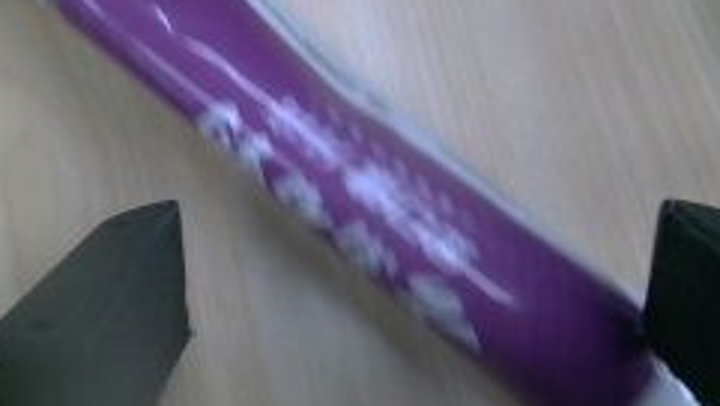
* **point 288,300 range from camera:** 12.5cm
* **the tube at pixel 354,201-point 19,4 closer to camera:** the tube at pixel 354,201
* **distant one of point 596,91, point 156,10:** point 596,91
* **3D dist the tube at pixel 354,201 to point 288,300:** 3.1cm
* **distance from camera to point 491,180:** 13.6cm
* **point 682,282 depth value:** 8.5cm
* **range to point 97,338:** 6.5cm
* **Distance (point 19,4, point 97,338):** 9.0cm
